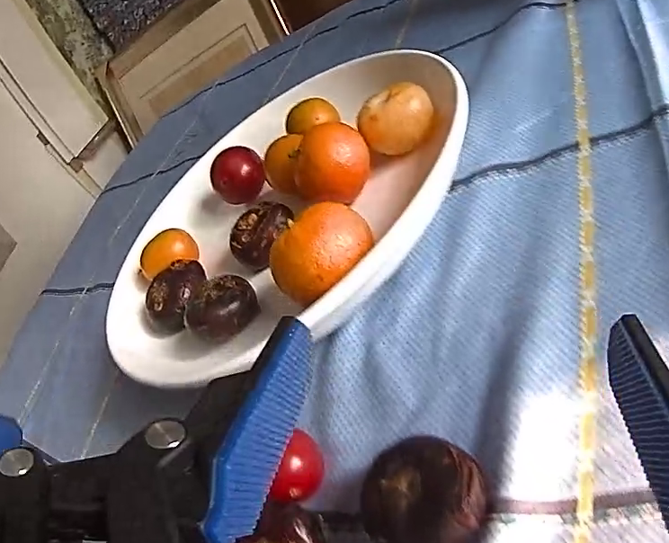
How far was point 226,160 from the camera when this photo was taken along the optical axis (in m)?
0.361

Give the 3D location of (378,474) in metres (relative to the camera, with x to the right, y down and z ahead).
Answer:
(0.011, 0.065, 0.169)

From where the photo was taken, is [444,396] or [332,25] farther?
[332,25]

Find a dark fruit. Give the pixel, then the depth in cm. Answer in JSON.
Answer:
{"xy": [423, 498], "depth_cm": 15.4}

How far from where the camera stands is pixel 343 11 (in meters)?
0.580

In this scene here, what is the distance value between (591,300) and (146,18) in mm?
1601

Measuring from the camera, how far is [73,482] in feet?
0.262

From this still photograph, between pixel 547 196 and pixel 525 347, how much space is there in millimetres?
76

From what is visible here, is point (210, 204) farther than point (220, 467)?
Yes

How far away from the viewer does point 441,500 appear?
15.1 centimetres

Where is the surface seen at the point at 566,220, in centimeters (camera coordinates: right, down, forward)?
(9.4, -1.9, 21.0)

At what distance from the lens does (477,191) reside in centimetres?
25.4

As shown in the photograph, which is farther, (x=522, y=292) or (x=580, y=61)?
(x=580, y=61)

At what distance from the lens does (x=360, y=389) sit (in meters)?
0.225

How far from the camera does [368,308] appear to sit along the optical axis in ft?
0.821

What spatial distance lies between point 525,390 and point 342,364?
0.283 ft

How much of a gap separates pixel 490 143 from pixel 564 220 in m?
0.077

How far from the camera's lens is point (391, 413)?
0.208 m
